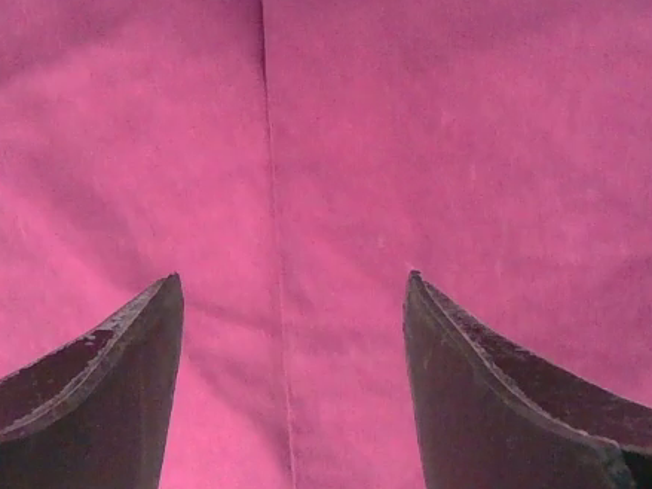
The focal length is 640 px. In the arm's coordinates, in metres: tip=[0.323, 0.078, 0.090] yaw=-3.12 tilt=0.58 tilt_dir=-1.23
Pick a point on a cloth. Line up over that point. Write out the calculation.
Cloth: pixel (285, 81)
Spot straight below the gripper: (337, 196)
Gap right in the image ≈ -0.017 m
Gap up in the image ≈ 0.038 m
Image right, in the arm's axes = (cos(yaw), sin(yaw)) = (cos(-3.12), sin(-3.12)) = (-1.000, -0.022)
Image up, in the arm's axes = (-sin(yaw), cos(yaw)) = (0.022, -1.000)
Move = gap right * image right + gap up * image up = -0.017 * (-1.000, -0.022) + 0.038 * (0.022, -1.000) = (0.018, -0.038) m
New position = tip + move = (0.323, 0.078) + (0.018, -0.038) = (0.341, 0.040) m
Length of the move = sqrt(0.018^2 + (-0.038)^2) = 0.042 m
Lined up to begin with (within 0.02 m)? 0.042 >= 0.02, so no
